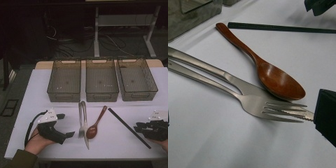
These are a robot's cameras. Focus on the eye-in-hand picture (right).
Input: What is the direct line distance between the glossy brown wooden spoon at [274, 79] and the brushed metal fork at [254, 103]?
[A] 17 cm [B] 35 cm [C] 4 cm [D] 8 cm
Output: C
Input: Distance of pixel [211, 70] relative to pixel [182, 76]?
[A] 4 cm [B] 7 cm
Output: A
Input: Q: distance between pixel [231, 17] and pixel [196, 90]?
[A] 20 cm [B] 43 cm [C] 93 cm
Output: A
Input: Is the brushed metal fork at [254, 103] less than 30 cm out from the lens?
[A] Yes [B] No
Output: A
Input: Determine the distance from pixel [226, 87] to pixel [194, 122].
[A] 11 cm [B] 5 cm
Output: B
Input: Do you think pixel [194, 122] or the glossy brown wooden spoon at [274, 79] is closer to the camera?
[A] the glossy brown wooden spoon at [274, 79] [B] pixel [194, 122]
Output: B
